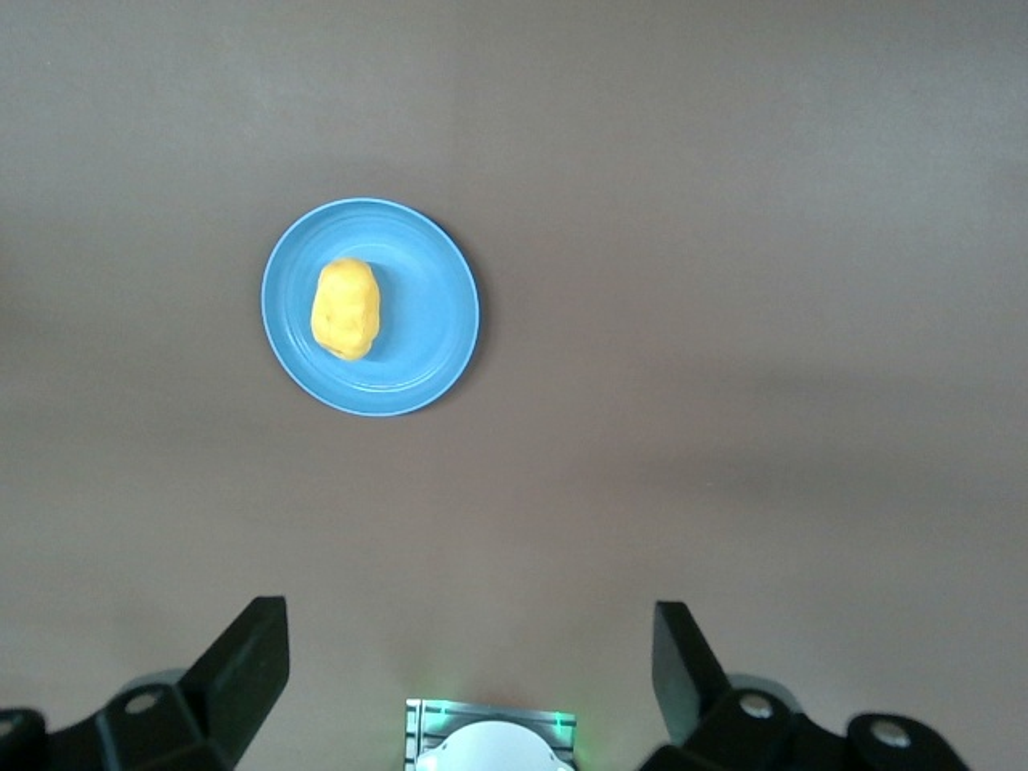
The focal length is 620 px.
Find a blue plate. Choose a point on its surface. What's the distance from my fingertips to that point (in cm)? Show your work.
Where the fingertips would meet: pixel (477, 614), depth ≈ 16.4 cm
Blue plate: pixel (423, 346), depth ≈ 58.6 cm
Ahead = object depth - fingertip depth = 58.6 - 16.4 = 42.2 cm
Right of the fingertips ≈ -7.8 cm
Down from the fingertips ≈ -9.9 cm
Distance = √(ahead² + right² + down²) = √(42.2² + (-7.8)² + (-9.9)²) = 44.0 cm
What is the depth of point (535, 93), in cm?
52.5
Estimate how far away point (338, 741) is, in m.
0.731
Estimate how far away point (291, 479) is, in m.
0.636
